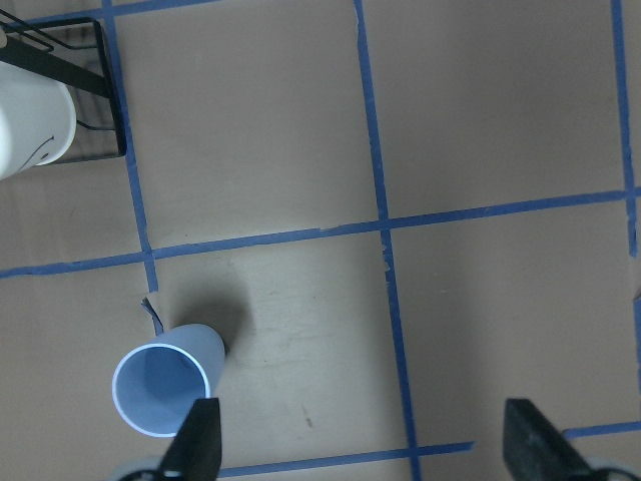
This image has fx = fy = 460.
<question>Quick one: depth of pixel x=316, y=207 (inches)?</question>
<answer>18.2 in.</answer>
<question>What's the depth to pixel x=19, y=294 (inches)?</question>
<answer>18.8 in.</answer>
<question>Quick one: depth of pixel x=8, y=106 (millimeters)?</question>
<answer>310 mm.</answer>
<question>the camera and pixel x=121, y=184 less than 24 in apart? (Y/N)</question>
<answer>Y.</answer>
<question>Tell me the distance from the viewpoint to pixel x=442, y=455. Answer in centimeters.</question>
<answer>48.2 cm.</answer>
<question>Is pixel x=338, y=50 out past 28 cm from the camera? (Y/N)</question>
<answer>Y.</answer>
